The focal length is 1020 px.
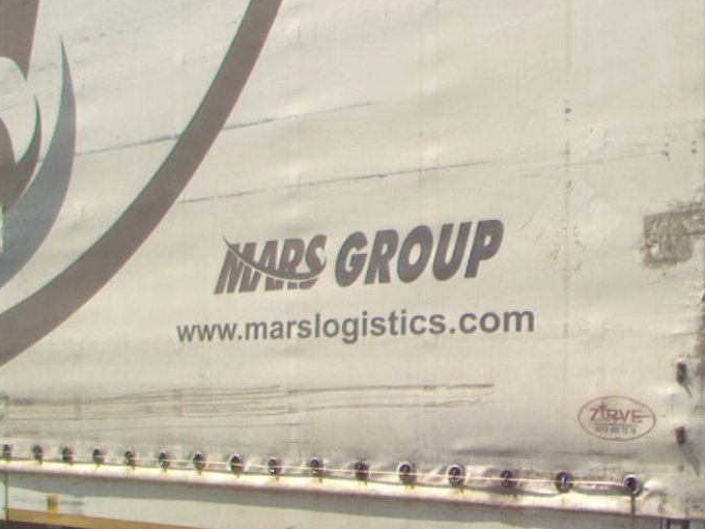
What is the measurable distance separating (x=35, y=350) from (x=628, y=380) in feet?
9.11

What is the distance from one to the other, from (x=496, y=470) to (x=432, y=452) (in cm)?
25

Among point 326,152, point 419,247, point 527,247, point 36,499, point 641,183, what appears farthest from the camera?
point 36,499

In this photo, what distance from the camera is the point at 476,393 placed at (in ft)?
10.7

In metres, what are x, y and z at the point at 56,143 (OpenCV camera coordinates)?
(-1.26, -0.49, 4.65)

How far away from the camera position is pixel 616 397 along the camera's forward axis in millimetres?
2962

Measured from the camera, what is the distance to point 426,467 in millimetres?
3353

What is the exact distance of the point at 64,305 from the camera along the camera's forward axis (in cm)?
457

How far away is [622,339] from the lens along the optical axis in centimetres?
297

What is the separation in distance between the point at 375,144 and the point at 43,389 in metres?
1.97

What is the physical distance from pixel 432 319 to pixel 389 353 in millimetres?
217

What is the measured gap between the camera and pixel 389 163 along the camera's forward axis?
3.56 metres

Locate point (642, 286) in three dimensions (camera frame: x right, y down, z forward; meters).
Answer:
(0.86, 0.06, 2.95)

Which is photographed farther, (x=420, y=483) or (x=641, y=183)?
(x=420, y=483)

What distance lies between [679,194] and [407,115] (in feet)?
3.37

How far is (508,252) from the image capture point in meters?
3.24

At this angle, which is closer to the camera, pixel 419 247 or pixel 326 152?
pixel 419 247

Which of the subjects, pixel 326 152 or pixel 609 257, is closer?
pixel 609 257

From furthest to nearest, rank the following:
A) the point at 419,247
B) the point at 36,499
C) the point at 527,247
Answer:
the point at 36,499 > the point at 419,247 > the point at 527,247

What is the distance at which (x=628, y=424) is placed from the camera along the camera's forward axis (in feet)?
9.58

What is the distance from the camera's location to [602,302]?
3.02m

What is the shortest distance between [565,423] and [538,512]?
0.92ft

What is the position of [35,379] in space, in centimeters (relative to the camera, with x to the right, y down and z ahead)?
(-138, 50, 464)
